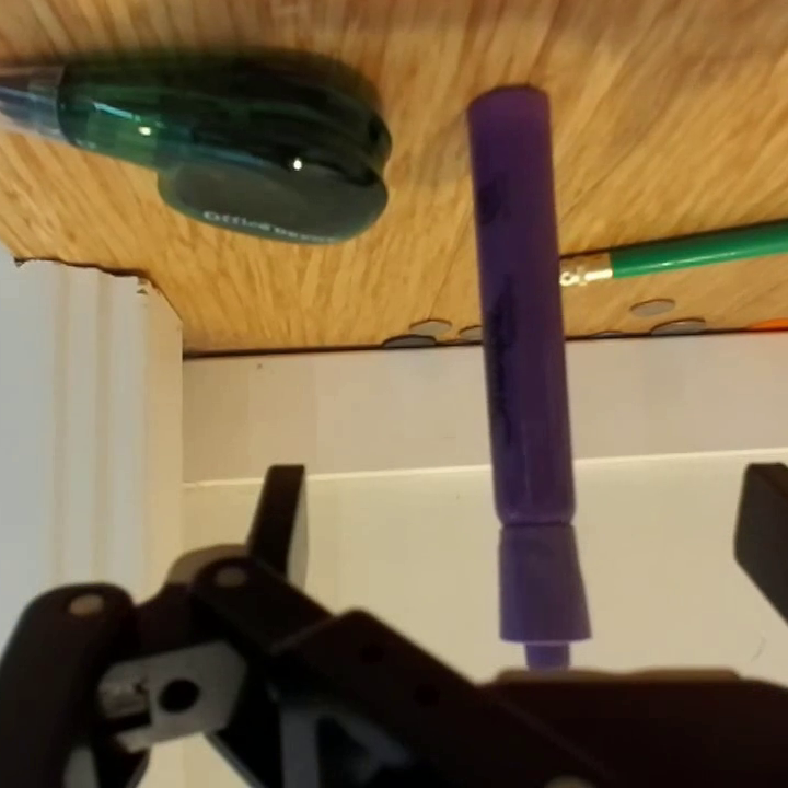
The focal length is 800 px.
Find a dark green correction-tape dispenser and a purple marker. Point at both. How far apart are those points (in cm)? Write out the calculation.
Dark green correction-tape dispenser: pixel (261, 149), depth ≈ 15.7 cm
Purple marker: pixel (525, 305), depth ≈ 16.2 cm
Gap across the image ≈ 6.1 cm
Depth gap = 16.2 − 15.7 = 0.5 cm
Total distance = √(gap across the image² + depth gap²) = √(6.1² + 0.5²) = 6.1 cm
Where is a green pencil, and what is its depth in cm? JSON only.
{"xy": [753, 243], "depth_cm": 24.7}
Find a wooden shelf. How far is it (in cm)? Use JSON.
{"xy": [718, 97], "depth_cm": 18.1}
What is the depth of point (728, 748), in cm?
8.4
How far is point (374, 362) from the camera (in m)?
0.355
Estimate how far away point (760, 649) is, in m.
0.345
